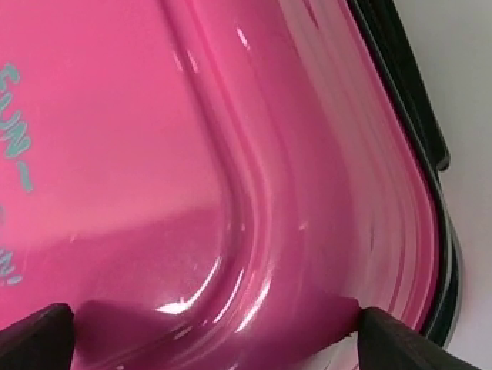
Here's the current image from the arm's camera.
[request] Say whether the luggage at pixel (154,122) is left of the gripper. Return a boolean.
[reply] true
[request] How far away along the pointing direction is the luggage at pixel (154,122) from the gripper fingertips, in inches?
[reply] It's 1.3 inches.
